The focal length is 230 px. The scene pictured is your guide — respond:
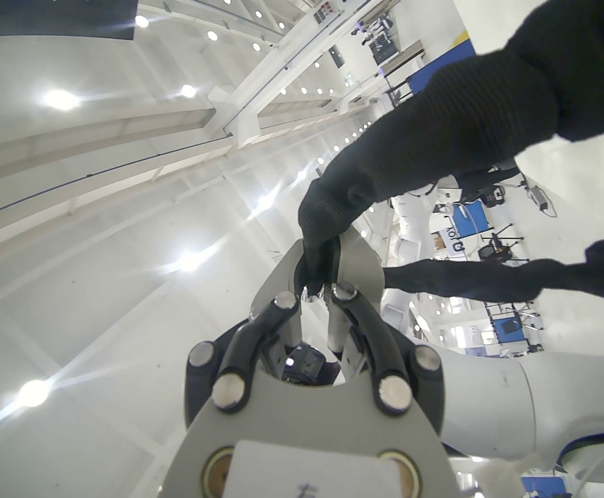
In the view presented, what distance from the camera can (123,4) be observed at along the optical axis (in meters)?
2.475

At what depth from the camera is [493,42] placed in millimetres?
476
